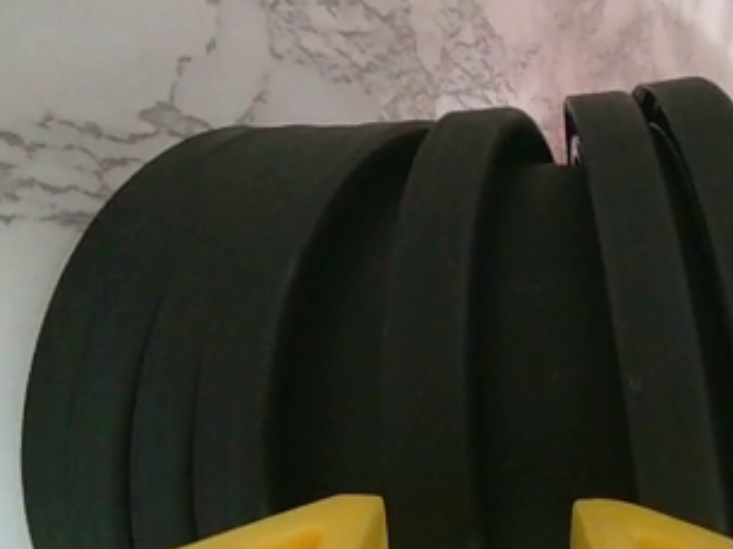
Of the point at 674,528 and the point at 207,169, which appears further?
the point at 207,169

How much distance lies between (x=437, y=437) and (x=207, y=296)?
34mm

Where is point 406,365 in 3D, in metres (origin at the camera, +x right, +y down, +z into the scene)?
(0.004, 0.009, 0.097)

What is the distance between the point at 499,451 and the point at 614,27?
236mm

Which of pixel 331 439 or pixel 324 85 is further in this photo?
pixel 324 85

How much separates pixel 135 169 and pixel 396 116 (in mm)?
71

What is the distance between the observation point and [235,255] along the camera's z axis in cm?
11.3

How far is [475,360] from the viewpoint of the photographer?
0.325ft

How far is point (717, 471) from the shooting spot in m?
0.086

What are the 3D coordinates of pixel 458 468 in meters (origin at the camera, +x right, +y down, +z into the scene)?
(0.009, 0.019, 0.093)

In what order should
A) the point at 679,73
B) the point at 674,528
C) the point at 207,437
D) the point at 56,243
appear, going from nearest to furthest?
the point at 674,528, the point at 207,437, the point at 56,243, the point at 679,73

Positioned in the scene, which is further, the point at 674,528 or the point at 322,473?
the point at 322,473

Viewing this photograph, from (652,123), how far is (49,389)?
81 millimetres

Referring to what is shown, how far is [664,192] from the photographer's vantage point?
0.327ft

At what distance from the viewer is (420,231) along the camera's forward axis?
105 mm

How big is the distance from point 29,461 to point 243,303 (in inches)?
1.42

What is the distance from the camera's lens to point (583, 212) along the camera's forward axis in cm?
11.0

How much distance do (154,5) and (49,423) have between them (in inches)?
2.37

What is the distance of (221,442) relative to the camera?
4.06 inches

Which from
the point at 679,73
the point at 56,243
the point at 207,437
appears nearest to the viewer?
the point at 207,437

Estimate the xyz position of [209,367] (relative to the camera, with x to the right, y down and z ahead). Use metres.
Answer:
(-0.017, 0.010, 0.106)

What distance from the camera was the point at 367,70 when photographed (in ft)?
0.601

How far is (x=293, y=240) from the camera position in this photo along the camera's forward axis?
0.110 m
